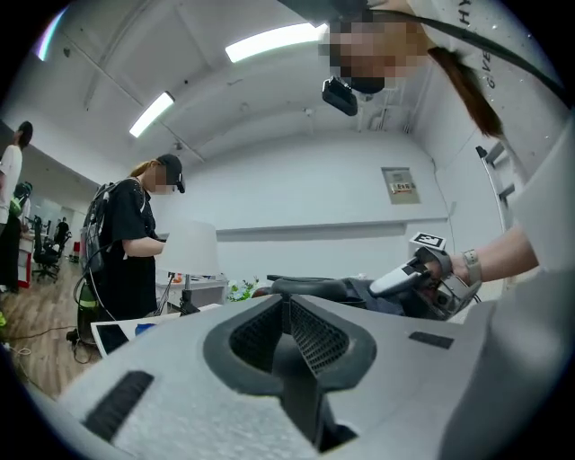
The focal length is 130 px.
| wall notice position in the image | [399, 185] |
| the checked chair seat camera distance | Checked chair seat not found. |
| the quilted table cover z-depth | No quilted table cover visible. |
